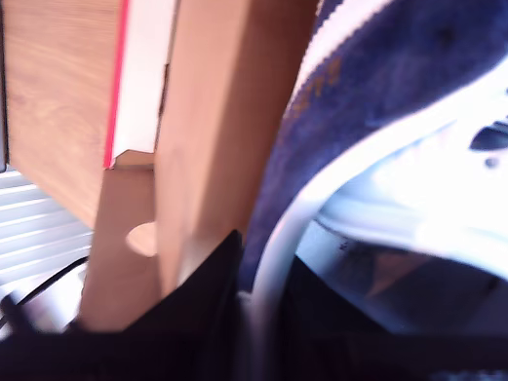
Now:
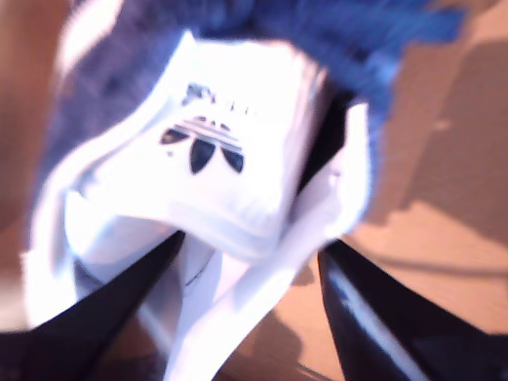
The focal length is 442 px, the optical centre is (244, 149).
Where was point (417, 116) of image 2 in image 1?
out of view
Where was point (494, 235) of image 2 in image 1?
out of view
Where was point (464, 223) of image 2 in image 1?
out of view
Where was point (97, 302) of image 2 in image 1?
on the gripper
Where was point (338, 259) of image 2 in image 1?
on the gripper
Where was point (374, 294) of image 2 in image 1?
on the gripper
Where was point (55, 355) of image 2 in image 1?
on the gripper
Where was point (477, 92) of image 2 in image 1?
out of view
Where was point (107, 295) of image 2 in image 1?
on the gripper
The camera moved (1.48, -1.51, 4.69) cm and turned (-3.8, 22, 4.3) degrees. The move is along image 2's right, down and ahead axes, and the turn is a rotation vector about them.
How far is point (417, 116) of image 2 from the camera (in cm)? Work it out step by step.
Match in image 1: out of view, so can't triangulate
Depth by eye ≈ 17.0 cm
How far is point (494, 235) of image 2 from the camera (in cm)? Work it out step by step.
Match in image 1: out of view, so can't triangulate
Depth by eye ≈ 16.8 cm
